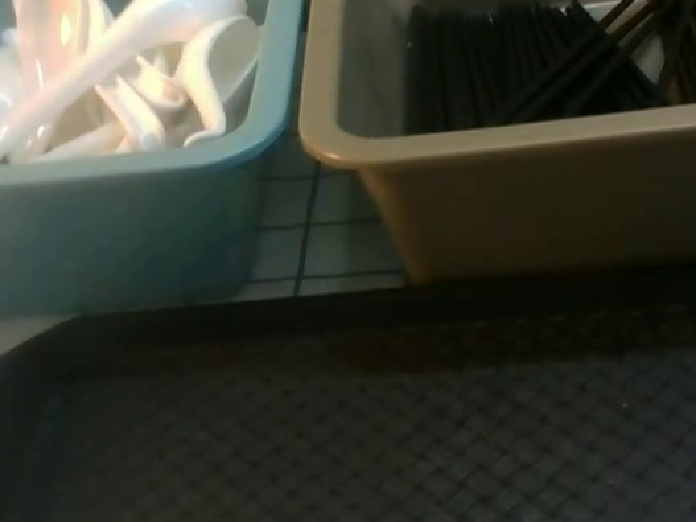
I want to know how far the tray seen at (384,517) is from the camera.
About 0.415 m.
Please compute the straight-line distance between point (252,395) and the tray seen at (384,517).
About 0.088 m.
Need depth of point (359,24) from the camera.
About 0.566 m.
